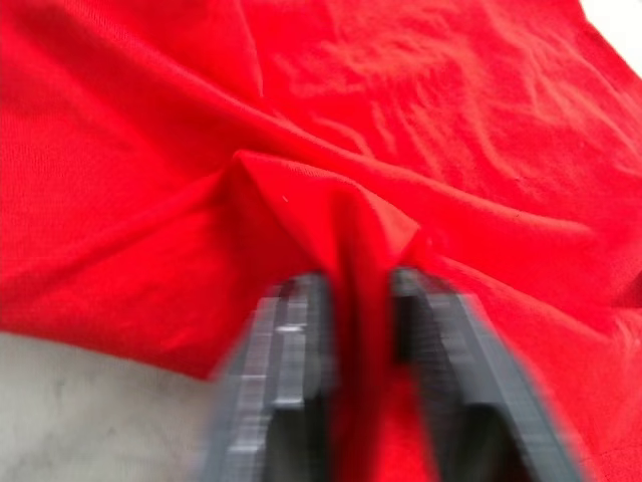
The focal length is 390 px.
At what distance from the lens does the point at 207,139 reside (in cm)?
10.6

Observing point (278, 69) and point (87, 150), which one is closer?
point (87, 150)

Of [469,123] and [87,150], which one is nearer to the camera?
[87,150]

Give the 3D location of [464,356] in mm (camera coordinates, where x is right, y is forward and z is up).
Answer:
(24, 65, -19)

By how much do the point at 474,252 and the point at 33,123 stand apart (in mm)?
129

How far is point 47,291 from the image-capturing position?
3.27 inches

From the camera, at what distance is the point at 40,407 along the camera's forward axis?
0.08m

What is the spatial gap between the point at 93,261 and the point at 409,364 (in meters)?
0.07

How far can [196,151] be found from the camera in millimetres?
107

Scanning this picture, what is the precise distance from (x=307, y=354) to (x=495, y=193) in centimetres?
11.2

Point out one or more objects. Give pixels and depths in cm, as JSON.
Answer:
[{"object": "shirt", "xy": [331, 212], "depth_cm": 9.4}]

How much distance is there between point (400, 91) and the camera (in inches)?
5.90

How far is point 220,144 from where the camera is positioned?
0.350 feet

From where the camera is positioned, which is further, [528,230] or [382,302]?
[528,230]

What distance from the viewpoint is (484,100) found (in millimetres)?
169

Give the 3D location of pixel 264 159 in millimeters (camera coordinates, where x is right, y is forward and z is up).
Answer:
(-15, 101, 21)

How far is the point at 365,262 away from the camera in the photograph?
0.283 ft

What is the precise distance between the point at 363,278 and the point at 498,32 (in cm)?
16.7
